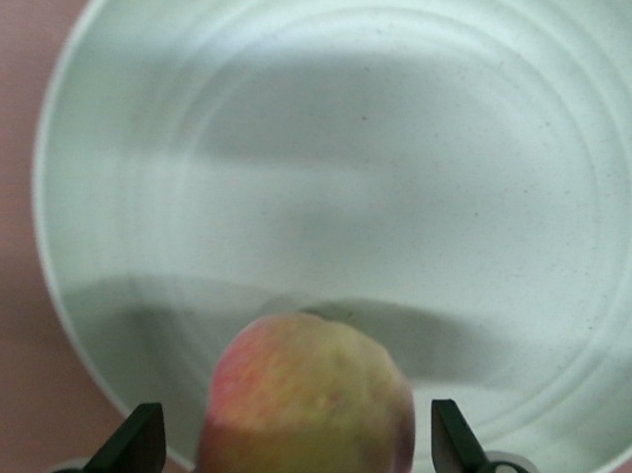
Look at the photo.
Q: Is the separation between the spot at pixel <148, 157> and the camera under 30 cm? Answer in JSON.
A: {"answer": true}
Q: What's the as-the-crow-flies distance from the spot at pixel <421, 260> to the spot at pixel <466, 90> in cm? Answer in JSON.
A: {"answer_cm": 6.0}
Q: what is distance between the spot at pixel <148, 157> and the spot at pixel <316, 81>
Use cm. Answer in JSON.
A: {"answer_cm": 6.6}
